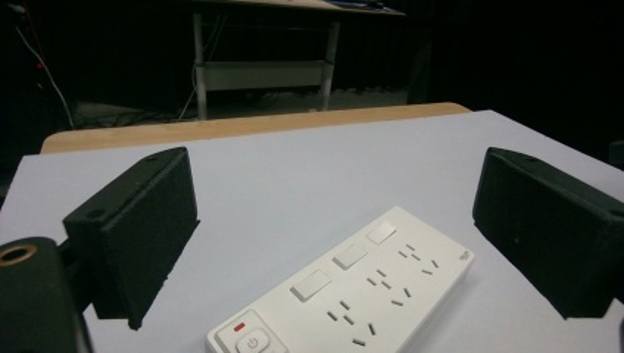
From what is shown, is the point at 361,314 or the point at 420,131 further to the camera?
the point at 420,131

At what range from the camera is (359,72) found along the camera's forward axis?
277.1 cm

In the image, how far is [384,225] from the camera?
300mm

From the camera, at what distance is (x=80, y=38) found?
166.4 centimetres

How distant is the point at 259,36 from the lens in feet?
7.062

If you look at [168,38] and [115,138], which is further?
[168,38]

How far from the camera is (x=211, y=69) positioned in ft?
5.932

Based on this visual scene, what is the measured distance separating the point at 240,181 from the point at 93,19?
6.059ft

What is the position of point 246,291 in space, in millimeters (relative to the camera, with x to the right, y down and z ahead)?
(-52, 91, 251)

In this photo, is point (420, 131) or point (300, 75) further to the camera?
point (300, 75)

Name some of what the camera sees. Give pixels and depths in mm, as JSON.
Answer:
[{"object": "strip", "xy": [346, 293], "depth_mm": 232}]

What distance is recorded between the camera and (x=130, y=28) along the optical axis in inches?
67.14

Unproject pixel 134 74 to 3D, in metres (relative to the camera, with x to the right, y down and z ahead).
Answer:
(-1.012, -0.585, 1.809)

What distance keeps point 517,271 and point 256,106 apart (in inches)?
86.95

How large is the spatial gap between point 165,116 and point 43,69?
61.0 cm

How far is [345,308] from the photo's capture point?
0.727 ft

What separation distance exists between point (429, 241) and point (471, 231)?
0.297ft

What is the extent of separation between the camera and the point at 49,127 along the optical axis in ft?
4.225
